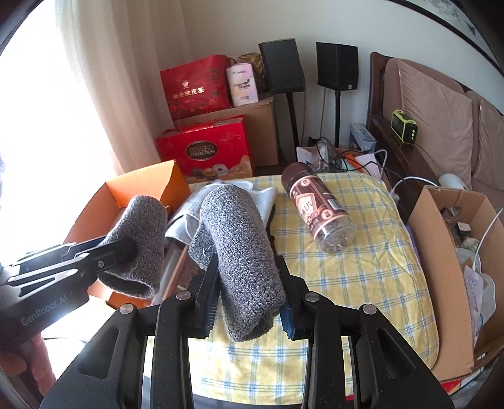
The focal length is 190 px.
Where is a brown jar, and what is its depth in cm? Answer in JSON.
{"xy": [318, 208], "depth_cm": 25.3}
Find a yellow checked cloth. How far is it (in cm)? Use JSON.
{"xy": [362, 283], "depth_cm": 21.5}
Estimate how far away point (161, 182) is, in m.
0.390
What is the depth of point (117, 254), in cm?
11.2
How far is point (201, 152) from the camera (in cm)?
63.3
